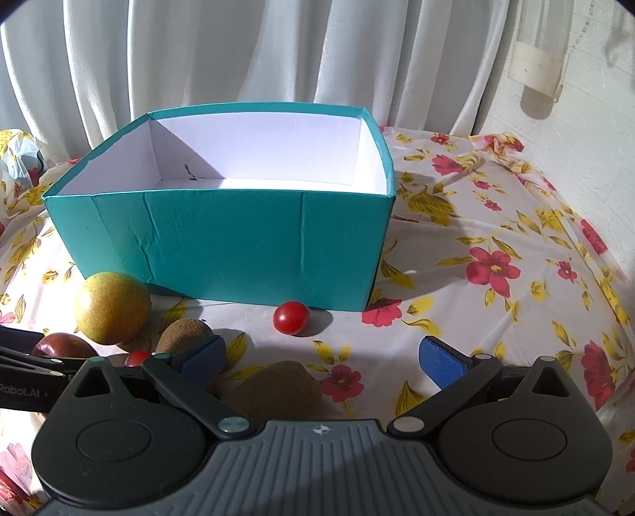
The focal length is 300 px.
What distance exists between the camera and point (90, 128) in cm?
37.6

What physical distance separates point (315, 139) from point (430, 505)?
359 mm

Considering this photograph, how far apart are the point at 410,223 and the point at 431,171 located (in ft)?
0.584

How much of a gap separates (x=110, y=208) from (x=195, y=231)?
6.9cm

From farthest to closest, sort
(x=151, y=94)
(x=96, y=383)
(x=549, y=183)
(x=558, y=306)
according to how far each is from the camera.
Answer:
(x=549, y=183) → (x=151, y=94) → (x=558, y=306) → (x=96, y=383)

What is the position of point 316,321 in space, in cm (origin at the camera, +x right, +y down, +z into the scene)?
(-0.4, 4.3, 23.2)

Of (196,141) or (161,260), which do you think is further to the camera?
(196,141)

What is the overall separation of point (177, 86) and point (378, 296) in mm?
470

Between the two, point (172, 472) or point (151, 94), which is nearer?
point (172, 472)

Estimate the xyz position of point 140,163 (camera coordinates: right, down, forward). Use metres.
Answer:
(-0.235, -0.135, 0.316)

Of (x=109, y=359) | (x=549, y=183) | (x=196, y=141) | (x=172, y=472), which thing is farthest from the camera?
(x=549, y=183)

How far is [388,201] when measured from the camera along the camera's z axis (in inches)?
6.54

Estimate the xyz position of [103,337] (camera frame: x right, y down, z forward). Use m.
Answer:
(-0.159, 0.051, 0.169)

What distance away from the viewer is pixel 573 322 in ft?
0.785

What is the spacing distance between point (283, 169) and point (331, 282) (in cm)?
21.3

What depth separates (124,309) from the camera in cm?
17.9

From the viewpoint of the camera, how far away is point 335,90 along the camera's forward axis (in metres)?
0.477

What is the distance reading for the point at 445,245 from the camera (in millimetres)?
307

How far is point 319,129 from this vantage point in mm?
327

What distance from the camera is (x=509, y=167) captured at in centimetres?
48.6

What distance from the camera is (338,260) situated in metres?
0.199

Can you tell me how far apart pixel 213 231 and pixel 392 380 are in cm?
16.0
